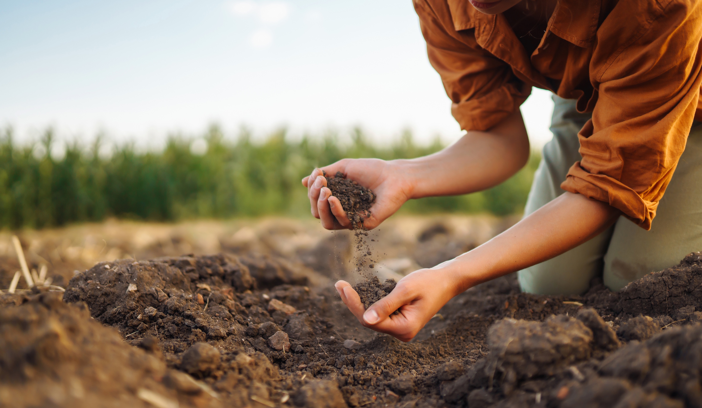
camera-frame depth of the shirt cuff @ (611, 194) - 25.5 inches
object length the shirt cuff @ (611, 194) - 5.0 inches
